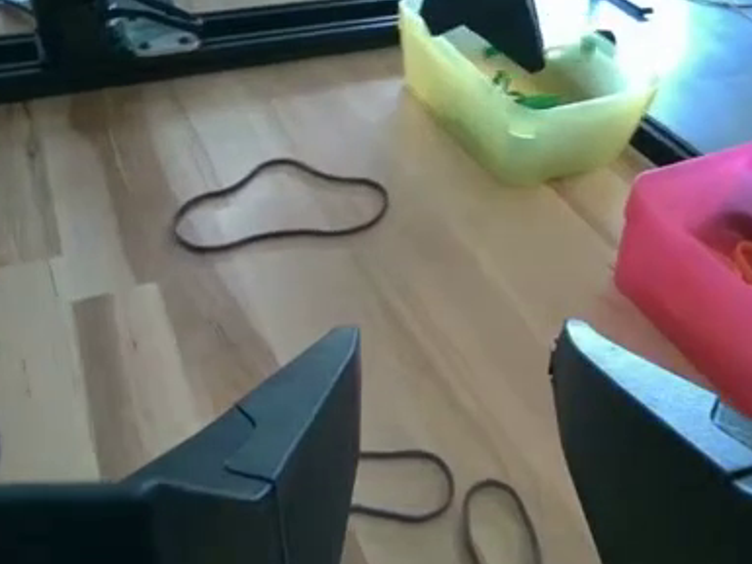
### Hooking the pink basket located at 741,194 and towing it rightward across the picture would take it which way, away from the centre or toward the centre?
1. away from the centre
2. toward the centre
1.

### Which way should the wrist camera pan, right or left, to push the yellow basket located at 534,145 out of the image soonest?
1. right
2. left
2.

